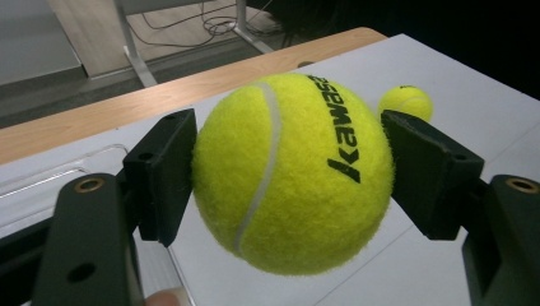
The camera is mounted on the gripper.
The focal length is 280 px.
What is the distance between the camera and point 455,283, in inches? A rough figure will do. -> 10in from the camera.
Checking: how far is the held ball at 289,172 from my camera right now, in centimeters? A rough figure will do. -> That's 6cm.
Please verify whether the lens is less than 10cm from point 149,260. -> No.
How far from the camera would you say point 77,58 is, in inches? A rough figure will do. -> Roughly 61in.
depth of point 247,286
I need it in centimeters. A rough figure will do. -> Somewhere near 23cm.
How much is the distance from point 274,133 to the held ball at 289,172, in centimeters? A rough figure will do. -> Estimated: 1cm.
